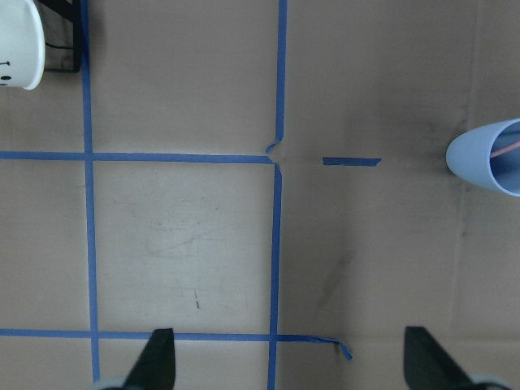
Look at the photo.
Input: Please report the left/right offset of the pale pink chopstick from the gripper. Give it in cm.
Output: 26.8 to the right
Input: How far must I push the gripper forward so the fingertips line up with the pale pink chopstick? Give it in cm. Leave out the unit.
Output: 29.2
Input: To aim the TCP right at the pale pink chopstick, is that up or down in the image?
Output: up
